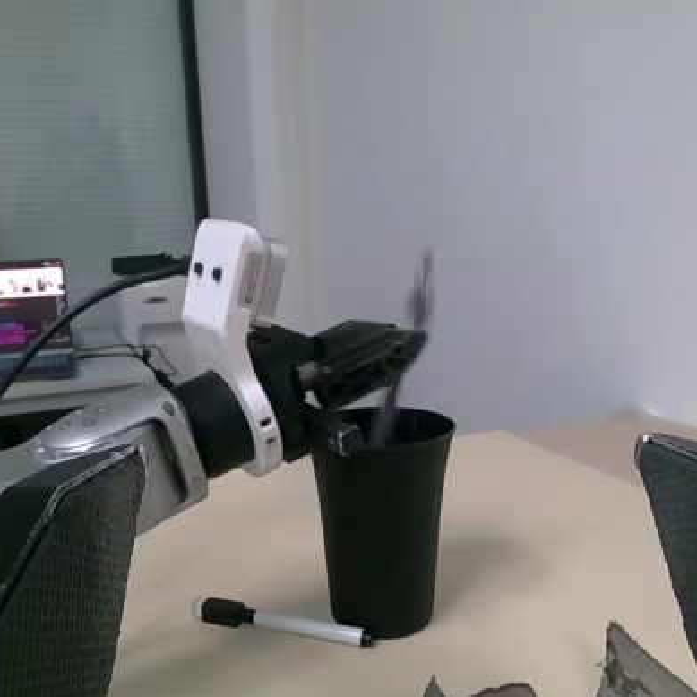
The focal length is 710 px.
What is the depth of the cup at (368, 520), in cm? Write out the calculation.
Real size ~ 6.2 cm
Edges: (321, 515), (437, 528)
Size in the image = sqrt((437 - 321)**2 + (528 - 515)**2) = 117 px
Depth = focal length * real size / size in the image = 710 * 6.2 / 117 = 37.6 cm
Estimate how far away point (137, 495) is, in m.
0.101
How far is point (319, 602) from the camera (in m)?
0.420
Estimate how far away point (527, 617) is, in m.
0.391
